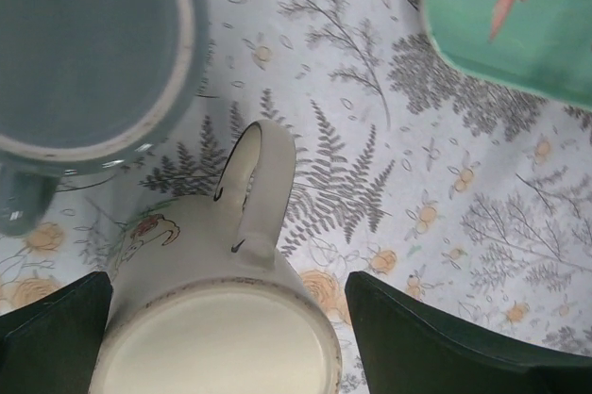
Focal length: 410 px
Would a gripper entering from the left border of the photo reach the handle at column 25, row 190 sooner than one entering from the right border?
yes
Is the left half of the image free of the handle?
no
